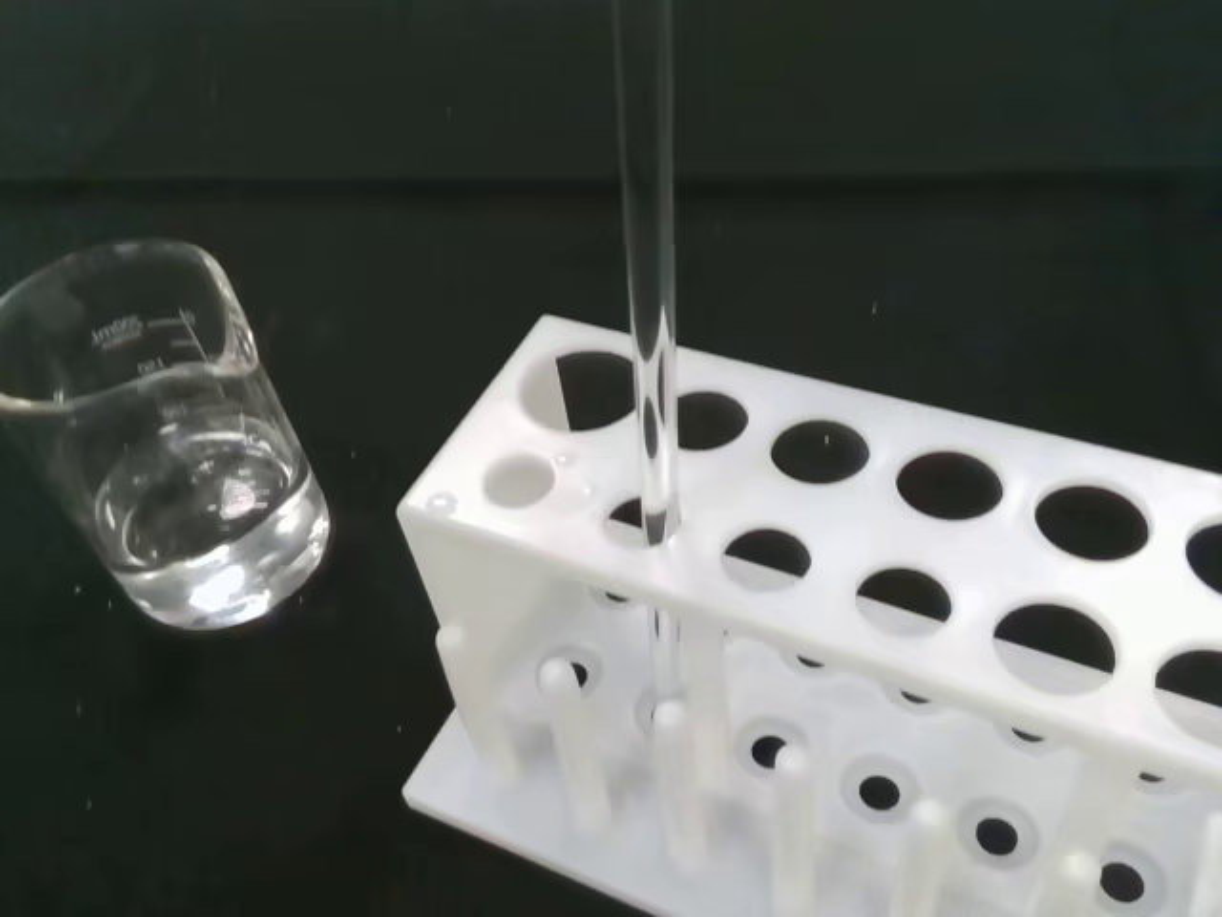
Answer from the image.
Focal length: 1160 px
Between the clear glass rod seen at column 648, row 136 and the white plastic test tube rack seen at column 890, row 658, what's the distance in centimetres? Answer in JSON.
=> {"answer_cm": 10.8}
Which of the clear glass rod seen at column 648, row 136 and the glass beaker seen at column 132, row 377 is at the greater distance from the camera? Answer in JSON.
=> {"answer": "glass beaker"}
